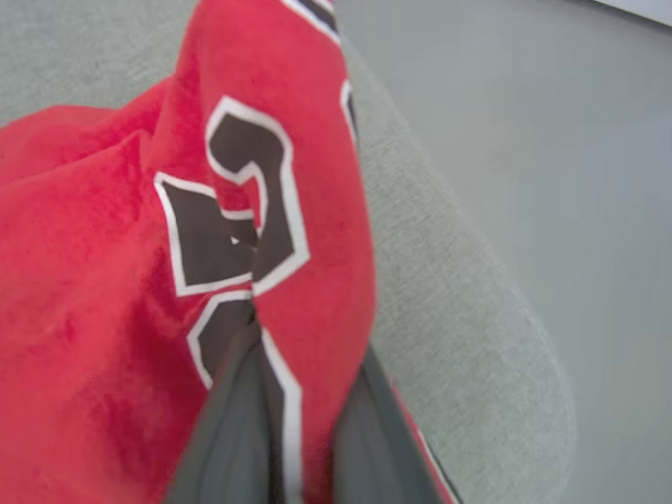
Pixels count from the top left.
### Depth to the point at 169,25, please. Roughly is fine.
179 mm.

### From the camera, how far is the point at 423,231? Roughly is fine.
176 mm.

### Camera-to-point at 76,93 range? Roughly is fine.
158 mm.

